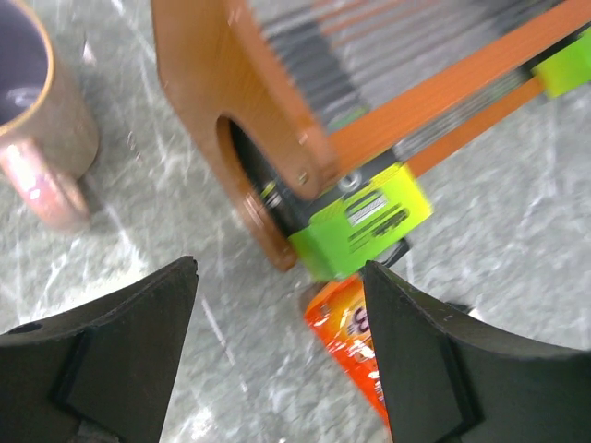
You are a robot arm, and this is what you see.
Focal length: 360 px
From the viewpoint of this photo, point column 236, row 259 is 30.9 centimeters away.
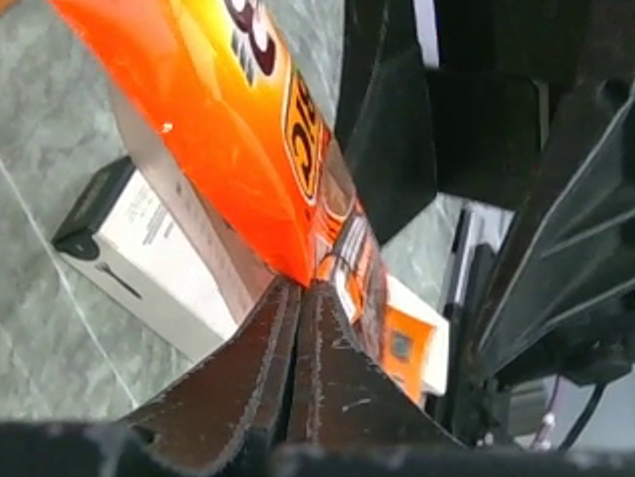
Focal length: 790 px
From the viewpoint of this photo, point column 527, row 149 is 25.3 centimeters away.
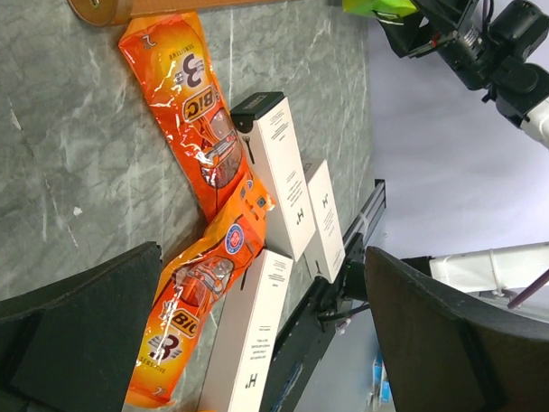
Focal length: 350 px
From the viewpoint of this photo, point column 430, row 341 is 8.4 centimeters away.
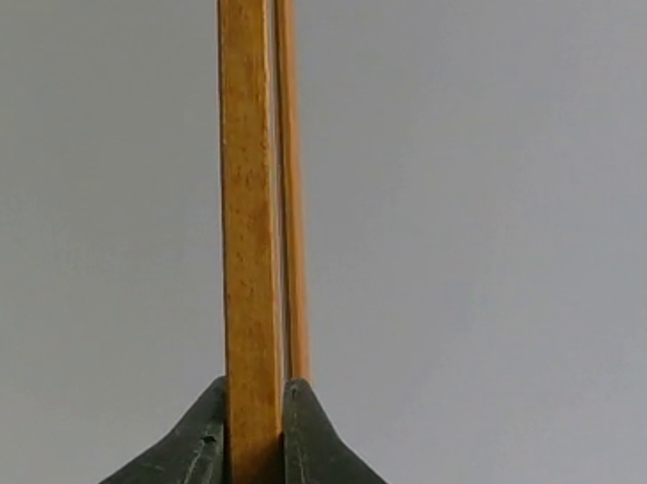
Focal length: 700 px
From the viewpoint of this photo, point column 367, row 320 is 46.7 centimeters away.
